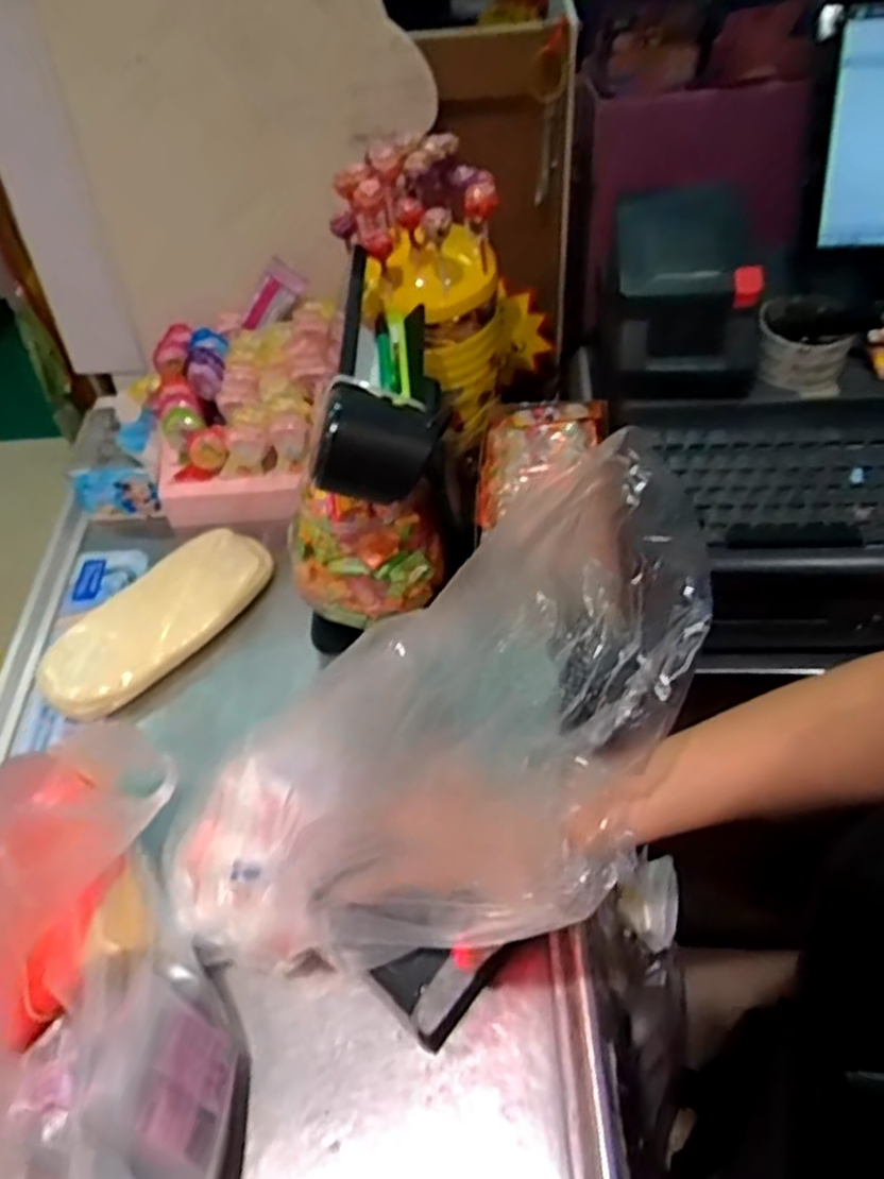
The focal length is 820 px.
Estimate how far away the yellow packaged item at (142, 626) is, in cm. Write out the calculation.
Endpoints: (48, 703), (264, 545)
True span ≈ 26.0 cm
Span in pixels = sqrt((264 - 48)^2 + (703 - 545)^2) = 268 px
Distance from the camera = focal length * true span / span in pixels = 820 * 26.0 / 268 = 79.6 cm
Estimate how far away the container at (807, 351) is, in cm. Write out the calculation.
Endpoints: (807, 296), (807, 398)
True span ≈ 9.2 cm
Span in pixels = 398 - 296 = 102 px
Distance from the camera = focal length * true span / span in pixels = 820 * 9.2 / 102 = 74.0 cm
